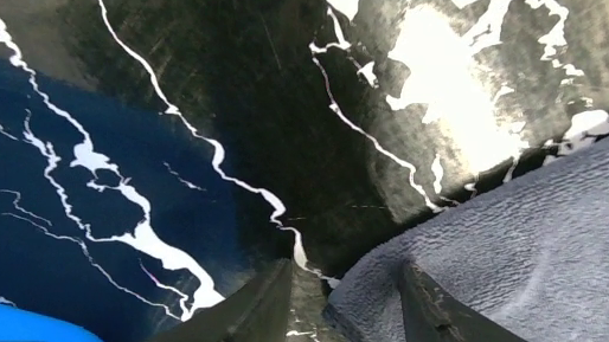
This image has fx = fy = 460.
Question: The gripper needs to line up with the grey towel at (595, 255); what side-to-side move does that take in inches? No need to be exact. Don't use digits.
Answer: three inches right

